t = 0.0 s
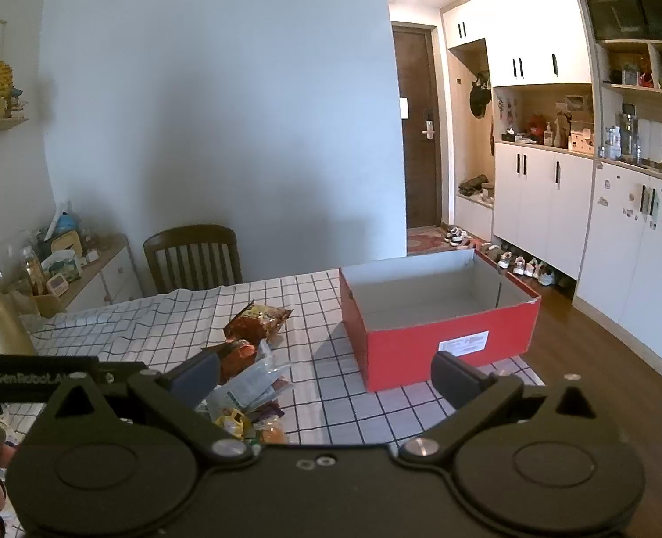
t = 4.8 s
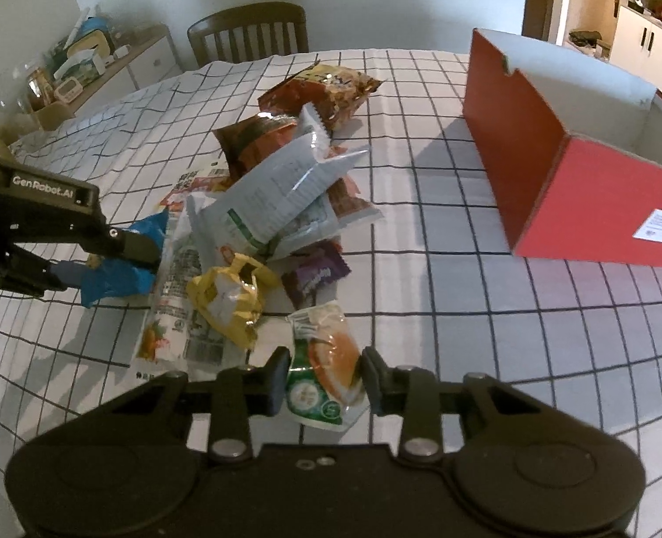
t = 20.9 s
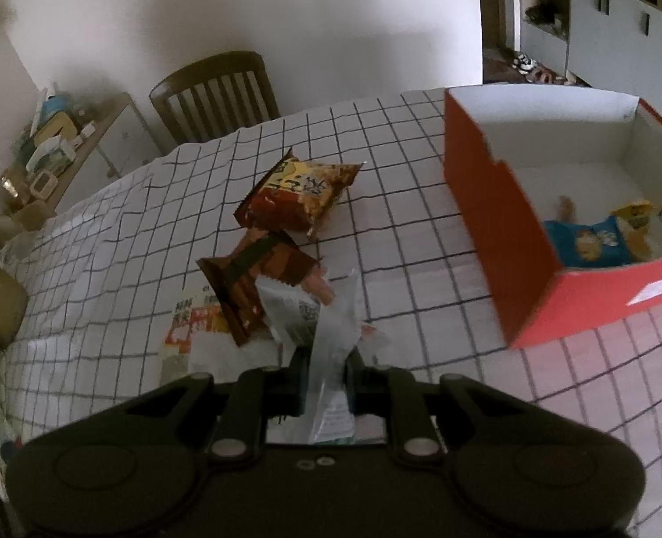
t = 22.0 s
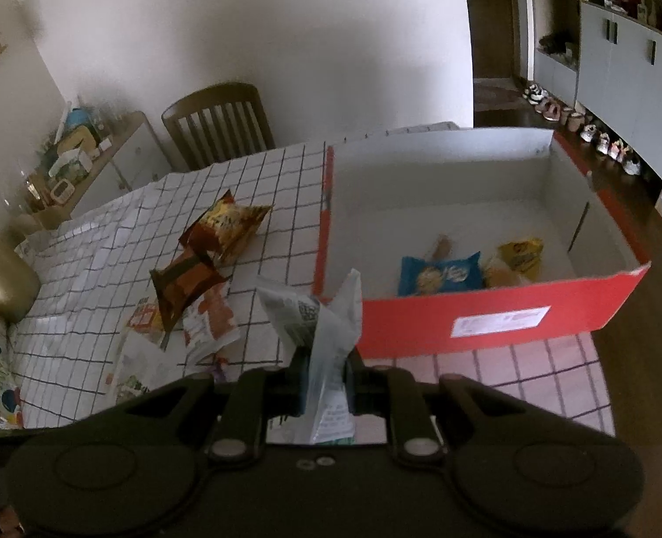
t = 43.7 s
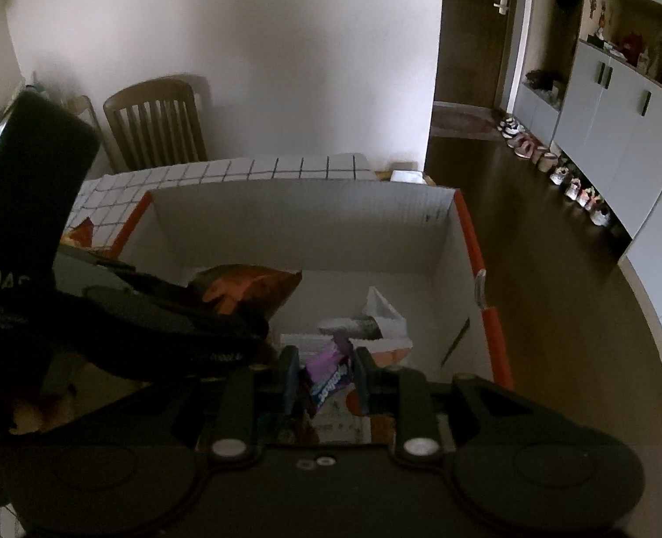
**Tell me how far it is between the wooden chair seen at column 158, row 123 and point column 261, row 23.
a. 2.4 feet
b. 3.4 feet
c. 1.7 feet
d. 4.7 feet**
c

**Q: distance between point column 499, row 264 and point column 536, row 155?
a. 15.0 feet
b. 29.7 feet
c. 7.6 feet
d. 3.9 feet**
d

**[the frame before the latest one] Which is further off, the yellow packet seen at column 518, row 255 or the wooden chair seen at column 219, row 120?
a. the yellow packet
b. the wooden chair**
b

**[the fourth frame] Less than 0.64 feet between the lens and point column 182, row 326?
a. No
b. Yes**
a

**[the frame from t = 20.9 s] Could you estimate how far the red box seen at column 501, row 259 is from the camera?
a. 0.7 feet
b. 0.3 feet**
a

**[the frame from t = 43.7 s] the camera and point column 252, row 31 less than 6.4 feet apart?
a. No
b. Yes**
b

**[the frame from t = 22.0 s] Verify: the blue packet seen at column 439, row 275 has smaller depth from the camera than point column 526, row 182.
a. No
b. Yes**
b

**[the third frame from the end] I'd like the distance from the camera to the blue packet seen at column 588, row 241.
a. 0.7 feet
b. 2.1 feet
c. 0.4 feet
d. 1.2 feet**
a

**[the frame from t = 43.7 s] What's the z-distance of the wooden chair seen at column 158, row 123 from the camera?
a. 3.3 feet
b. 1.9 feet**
a

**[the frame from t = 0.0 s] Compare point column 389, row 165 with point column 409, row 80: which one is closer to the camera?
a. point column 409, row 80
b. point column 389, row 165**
b

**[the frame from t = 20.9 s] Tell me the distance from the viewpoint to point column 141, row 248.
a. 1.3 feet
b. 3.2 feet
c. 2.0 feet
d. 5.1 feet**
a

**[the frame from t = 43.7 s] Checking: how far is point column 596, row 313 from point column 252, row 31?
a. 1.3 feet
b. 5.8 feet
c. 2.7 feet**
b

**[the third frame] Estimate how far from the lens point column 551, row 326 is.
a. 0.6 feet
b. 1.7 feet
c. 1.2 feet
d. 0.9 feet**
a

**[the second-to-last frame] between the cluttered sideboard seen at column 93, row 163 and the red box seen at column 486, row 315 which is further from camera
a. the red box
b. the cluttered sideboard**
b

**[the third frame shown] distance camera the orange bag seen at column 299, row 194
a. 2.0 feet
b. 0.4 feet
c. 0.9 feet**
c

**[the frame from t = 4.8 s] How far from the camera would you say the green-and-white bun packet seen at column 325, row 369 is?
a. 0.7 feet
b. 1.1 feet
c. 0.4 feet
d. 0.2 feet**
c

